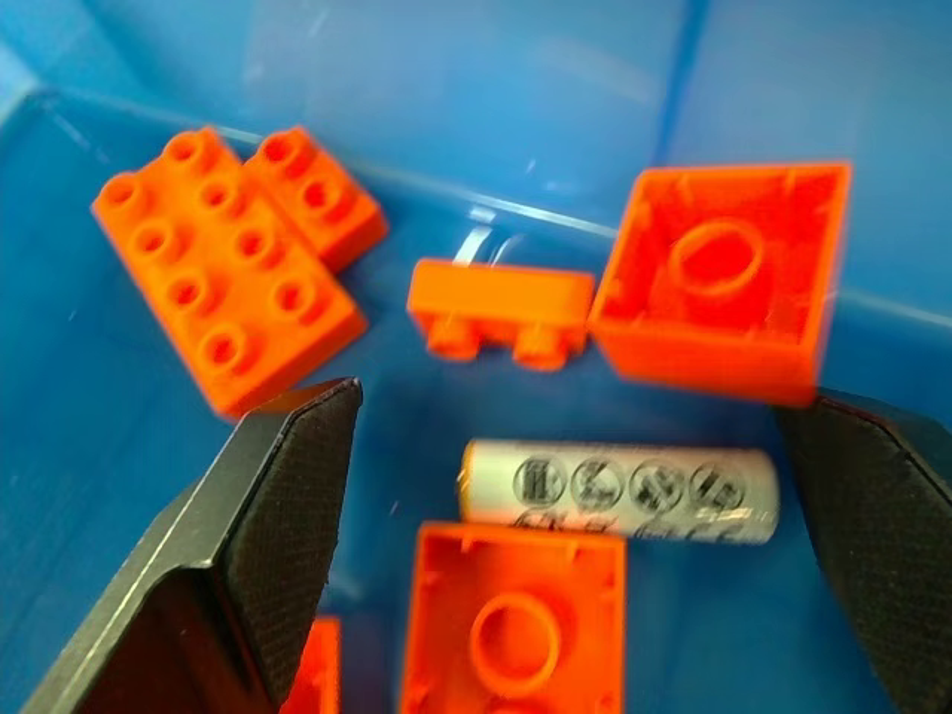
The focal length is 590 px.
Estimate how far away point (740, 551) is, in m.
0.10
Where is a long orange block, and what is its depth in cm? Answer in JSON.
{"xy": [516, 610], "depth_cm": 9.0}
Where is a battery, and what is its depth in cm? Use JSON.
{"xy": [646, 491], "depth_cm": 9.2}
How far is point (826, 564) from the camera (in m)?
0.08
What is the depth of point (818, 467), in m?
0.08
